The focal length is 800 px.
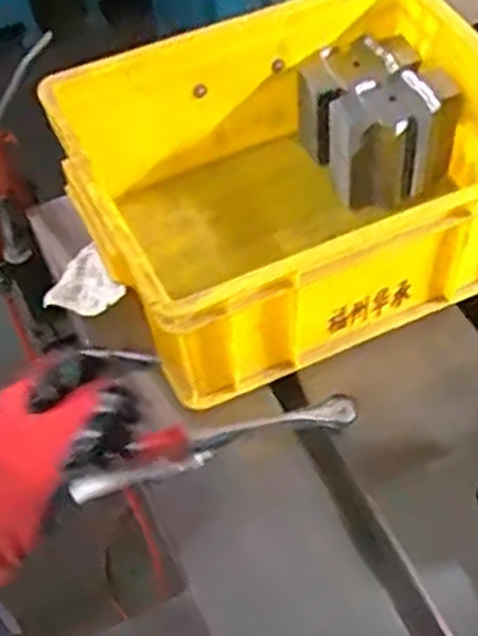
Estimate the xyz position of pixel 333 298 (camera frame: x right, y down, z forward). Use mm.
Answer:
(71, -13, 606)

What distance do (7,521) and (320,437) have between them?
0.23 metres

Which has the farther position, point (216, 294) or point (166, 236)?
point (166, 236)

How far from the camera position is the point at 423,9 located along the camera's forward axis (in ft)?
2.52

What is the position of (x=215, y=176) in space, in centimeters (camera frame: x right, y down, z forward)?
(-2.1, -13.1, 79.2)

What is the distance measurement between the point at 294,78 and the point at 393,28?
0.347 feet

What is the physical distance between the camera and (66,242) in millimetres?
853

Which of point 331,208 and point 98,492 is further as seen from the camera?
point 331,208

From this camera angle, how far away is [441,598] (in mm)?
497

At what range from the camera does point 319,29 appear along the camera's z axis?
0.76 m

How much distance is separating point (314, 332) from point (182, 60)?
0.27 metres

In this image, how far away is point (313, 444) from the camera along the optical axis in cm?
58.3

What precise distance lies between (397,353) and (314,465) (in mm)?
130

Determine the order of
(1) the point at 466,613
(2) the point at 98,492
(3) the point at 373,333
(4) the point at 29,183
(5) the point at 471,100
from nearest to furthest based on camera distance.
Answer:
(1) the point at 466,613 → (2) the point at 98,492 → (3) the point at 373,333 → (5) the point at 471,100 → (4) the point at 29,183

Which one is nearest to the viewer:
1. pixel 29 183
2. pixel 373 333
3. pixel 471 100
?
pixel 373 333

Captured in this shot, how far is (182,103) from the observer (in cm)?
75.2

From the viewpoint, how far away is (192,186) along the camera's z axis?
792mm

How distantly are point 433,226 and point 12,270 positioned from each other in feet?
1.56

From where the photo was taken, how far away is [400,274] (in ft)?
2.04

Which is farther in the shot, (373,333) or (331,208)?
(331,208)

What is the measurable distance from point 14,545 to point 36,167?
1.472 feet

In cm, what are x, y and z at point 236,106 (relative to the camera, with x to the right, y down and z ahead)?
(-0.1, -18.8, 76.9)

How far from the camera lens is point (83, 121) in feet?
2.38
